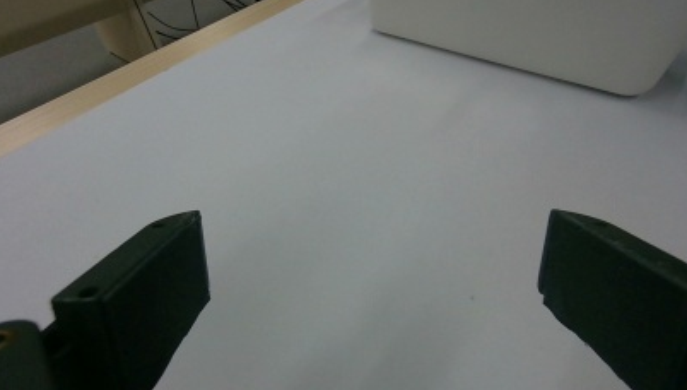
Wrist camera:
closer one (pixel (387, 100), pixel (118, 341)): pixel (118, 341)
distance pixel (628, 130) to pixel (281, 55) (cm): 31.4
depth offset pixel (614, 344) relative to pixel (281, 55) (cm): -31.3
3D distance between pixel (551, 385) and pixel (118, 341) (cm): 17.6
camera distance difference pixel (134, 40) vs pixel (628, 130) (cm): 133.9
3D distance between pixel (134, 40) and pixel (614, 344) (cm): 195.1
